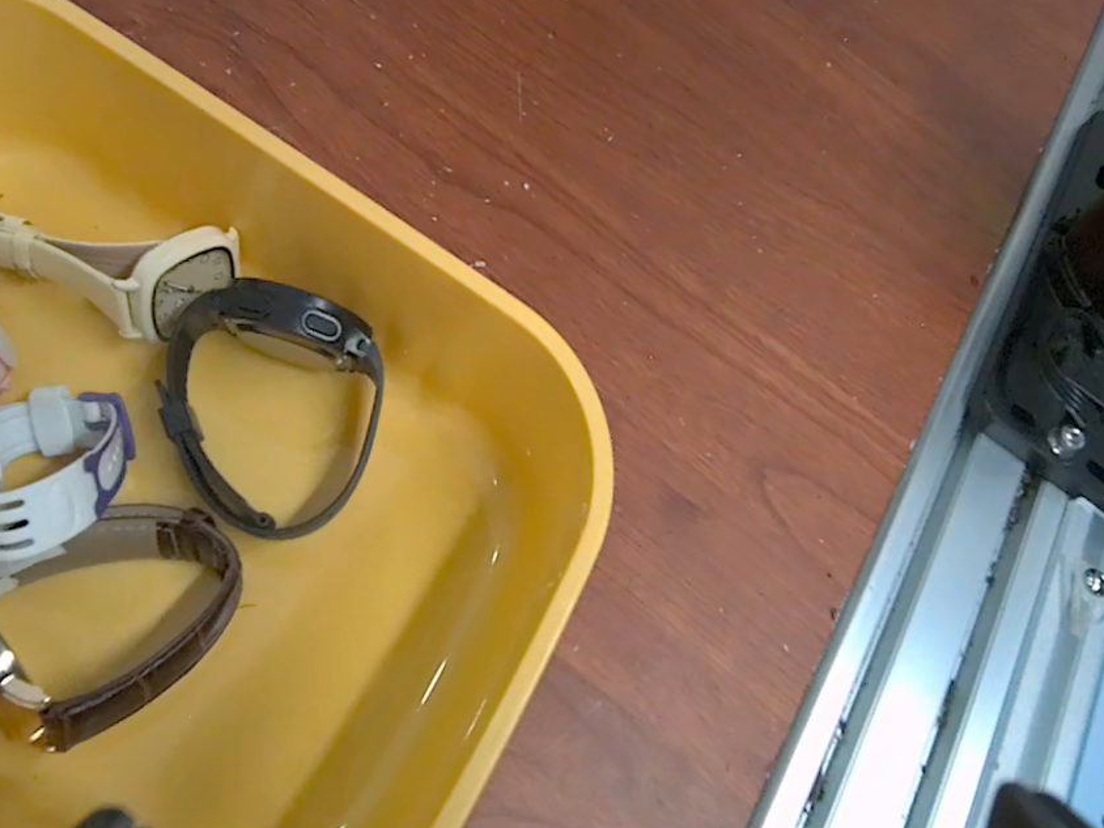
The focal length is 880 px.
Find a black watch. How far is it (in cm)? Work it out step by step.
Pixel: (280, 319)
Opposite edges: (231, 523), (302, 291)
Span in the image = sqrt((302 - 231)^2 + (523 - 291)^2) = 243 px
True span: about 6.5 cm
Distance = focal length * true span / span in the image = 880 * 6.5 / 243 = 23.5 cm
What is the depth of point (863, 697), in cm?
29.4
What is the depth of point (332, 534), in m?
0.264
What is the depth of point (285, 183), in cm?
24.7
